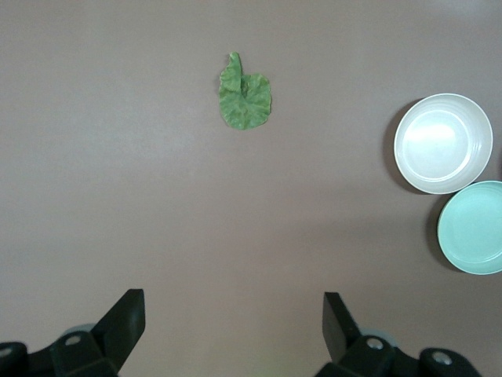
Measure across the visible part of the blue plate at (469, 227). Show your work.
Real size ≈ 18.8 cm
Edge pixels: (469, 185), (469, 272)
Size in pixels = 272 - 185 = 87 px
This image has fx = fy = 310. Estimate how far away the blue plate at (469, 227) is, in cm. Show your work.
Depth = focal length × real size / size in pixels = 310 × 18.8 / 87 = 67.0 cm
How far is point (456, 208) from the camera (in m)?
0.640
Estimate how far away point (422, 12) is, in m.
0.595
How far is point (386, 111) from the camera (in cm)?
61.7
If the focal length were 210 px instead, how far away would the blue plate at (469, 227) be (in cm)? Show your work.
Depth = focal length × real size / size in pixels = 210 × 18.8 / 87 = 45.4 cm
